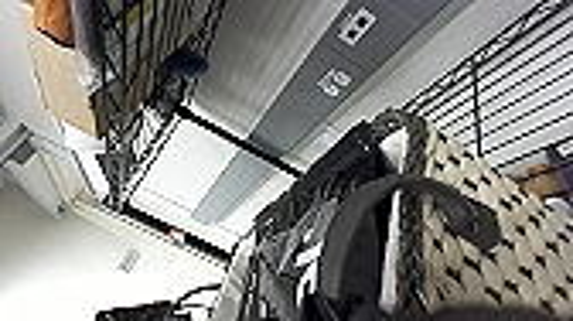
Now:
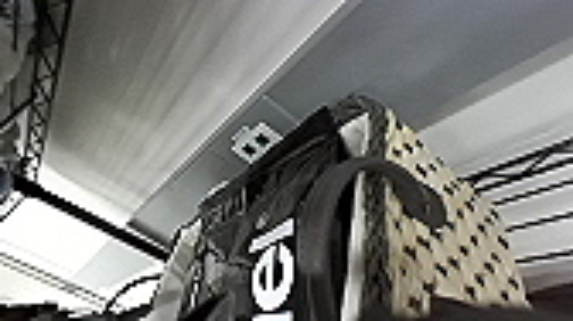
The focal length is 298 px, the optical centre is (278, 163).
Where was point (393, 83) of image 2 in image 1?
out of view
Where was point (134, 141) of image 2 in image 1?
[259, 60]
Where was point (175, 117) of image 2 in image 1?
[293, 29]
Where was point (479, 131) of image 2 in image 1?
out of view
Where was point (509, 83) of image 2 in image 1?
out of view
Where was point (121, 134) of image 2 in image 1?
[250, 56]
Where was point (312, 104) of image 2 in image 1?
out of view
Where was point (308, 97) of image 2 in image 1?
out of view
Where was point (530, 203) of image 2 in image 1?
out of view
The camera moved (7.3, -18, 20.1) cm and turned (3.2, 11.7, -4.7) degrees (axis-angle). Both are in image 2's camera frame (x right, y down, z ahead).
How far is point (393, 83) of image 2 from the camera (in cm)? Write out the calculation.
Same point in image 1: out of view, so can't triangulate
Estimated depth ≈ 27.4 cm
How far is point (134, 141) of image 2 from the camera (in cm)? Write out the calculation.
Same point in image 1: (259, 60)
Lens distortion: small
Without the rotation = (259, 60) rotated by (-3.2, -11.7, 4.7) degrees = (205, 72)
Parallax in x = 205 - 134 = 71 px
Pixels from centre = 205 - 278 = -73 px
Depth = (focal length * move right - pixels from centre * move ahead) / parallax = (298 * 7.3 - (-73) * 20.1) / 71 = (2175.4 - (-1467.3)) / 71 = 3642.7 / 71 = 51.3 cm
